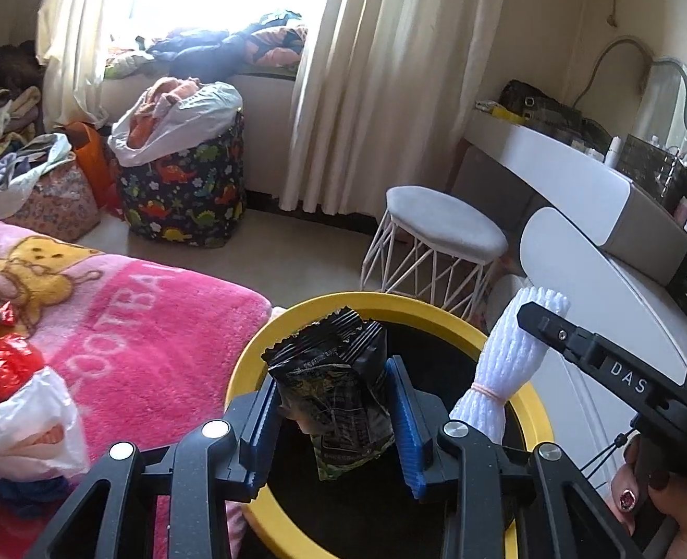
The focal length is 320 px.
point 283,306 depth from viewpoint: 1040 millimeters
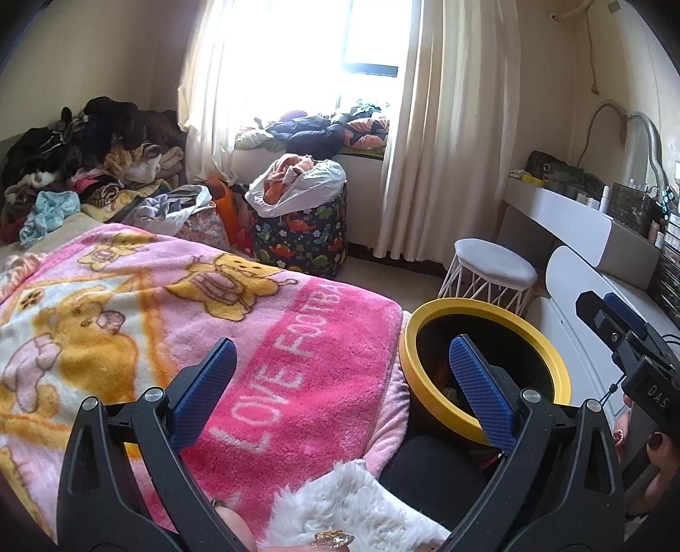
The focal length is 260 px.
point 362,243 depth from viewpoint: 1592 millimeters
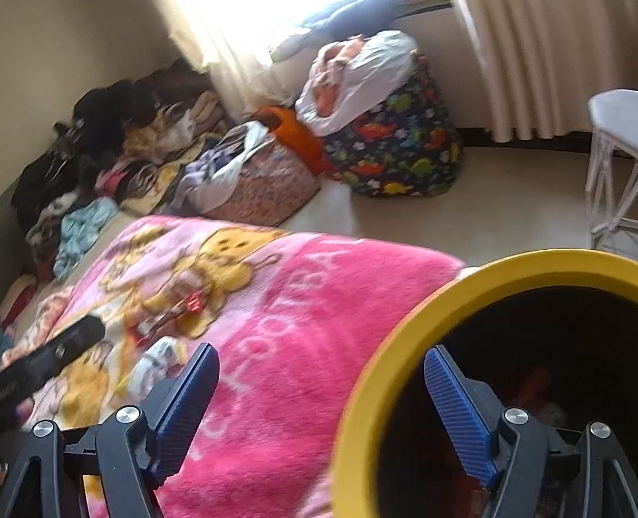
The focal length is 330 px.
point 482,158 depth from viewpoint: 1178 millimeters
